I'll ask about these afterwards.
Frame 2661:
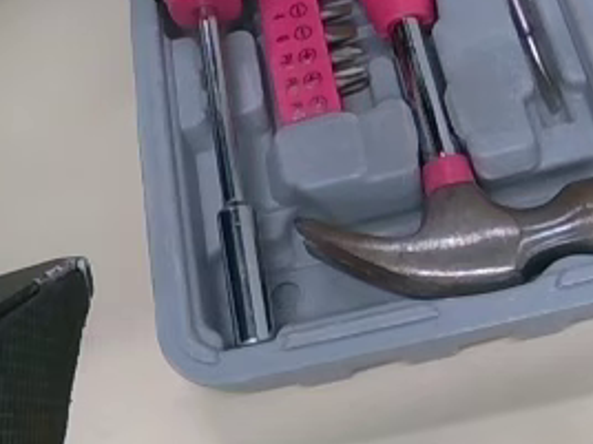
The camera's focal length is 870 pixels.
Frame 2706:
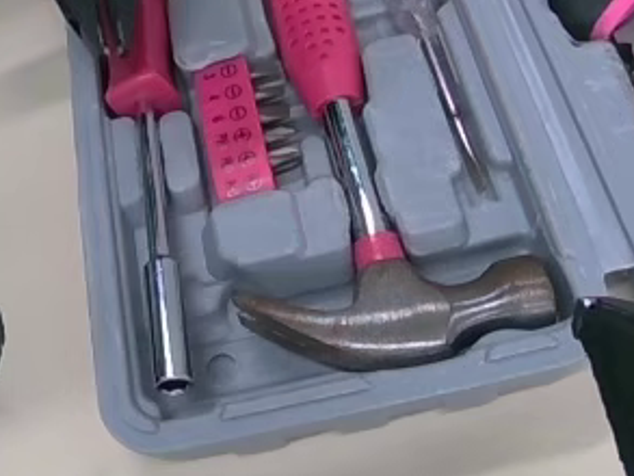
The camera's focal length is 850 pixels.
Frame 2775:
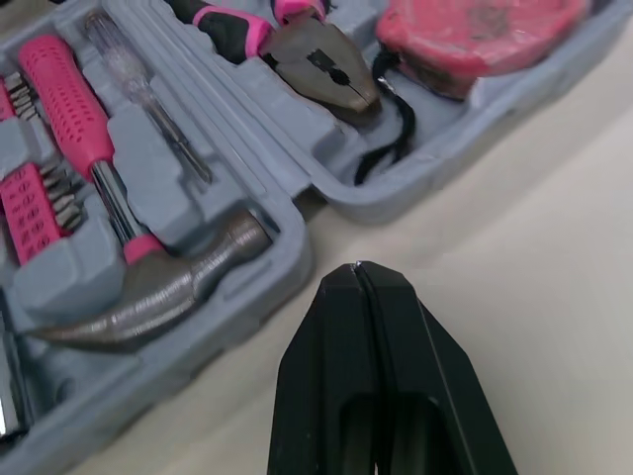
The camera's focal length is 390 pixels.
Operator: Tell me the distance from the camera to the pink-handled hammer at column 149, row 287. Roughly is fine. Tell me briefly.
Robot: It's about 11 centimetres away.
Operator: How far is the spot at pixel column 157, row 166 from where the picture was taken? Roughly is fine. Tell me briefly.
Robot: Estimated at 13 centimetres.
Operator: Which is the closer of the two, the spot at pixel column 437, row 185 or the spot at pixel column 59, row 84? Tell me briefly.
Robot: Closer: the spot at pixel column 437, row 185
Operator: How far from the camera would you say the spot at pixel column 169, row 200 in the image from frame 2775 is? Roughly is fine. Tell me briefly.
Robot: Roughly 12 centimetres.
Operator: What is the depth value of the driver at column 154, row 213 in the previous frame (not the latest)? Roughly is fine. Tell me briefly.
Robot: Somewhere near 23 centimetres.
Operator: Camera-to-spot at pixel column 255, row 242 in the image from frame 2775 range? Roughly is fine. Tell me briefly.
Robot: That's 11 centimetres.
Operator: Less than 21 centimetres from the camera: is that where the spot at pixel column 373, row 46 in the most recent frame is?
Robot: Yes
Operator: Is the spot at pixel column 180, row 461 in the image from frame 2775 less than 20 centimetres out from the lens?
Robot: Yes
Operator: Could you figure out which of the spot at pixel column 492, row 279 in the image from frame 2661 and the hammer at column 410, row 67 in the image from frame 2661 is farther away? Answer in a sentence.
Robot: The hammer at column 410, row 67 in the image from frame 2661 lies farther out.
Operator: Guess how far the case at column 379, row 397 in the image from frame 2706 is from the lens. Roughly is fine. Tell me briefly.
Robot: 19 centimetres from the camera.
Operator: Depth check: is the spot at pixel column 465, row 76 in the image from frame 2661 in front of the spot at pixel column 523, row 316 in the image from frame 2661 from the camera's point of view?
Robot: No
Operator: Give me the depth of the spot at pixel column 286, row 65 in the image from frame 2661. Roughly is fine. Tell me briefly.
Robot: Approximately 23 centimetres.
